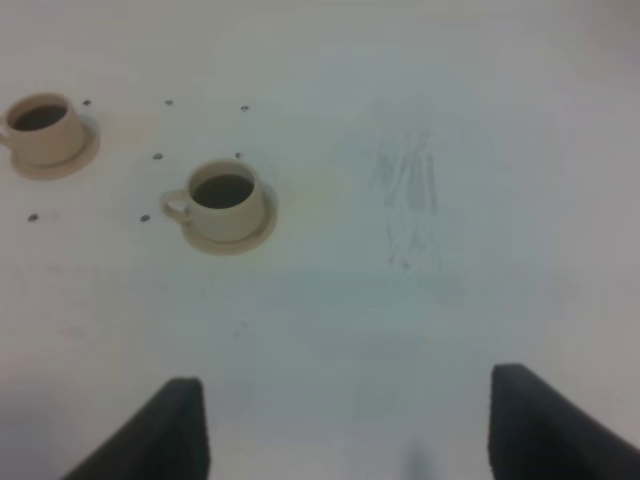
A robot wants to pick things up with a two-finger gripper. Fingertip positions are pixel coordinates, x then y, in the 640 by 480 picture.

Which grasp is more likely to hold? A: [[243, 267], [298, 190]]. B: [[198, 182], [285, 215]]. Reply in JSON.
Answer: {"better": "B", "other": "slips"}

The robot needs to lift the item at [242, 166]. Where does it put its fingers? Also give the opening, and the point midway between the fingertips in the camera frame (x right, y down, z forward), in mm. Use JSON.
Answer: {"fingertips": [[154, 221], [271, 196]], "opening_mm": 90, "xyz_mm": [-80, -27, 461]}

